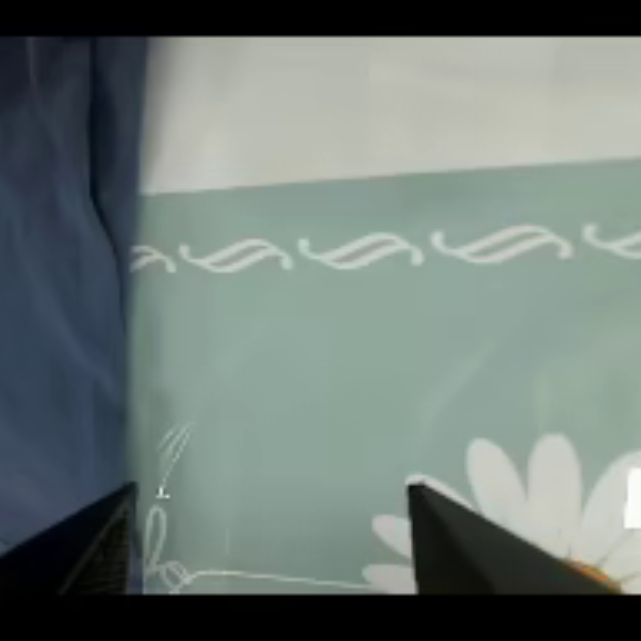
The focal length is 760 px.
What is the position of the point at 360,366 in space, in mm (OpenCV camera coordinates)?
(12, 14, 228)

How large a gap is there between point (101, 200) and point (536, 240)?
0.407 ft

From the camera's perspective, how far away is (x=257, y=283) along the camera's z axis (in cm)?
22.4

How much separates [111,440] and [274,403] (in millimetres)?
66

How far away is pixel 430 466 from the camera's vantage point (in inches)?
9.34

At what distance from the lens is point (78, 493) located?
28.0 centimetres

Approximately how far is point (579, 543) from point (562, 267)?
91 millimetres

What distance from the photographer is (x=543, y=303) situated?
207 mm

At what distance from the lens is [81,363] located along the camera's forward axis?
255 millimetres

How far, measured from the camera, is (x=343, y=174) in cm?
20.4

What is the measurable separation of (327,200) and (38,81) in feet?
0.293

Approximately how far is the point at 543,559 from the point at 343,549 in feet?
0.398

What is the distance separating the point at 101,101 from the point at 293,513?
0.477 feet

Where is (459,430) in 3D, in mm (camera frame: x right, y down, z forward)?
(41, 33, 229)

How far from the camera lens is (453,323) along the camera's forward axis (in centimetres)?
21.5

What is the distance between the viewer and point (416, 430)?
0.233m

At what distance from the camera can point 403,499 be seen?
0.245m

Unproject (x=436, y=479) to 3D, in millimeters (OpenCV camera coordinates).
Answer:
(36, 50, 239)
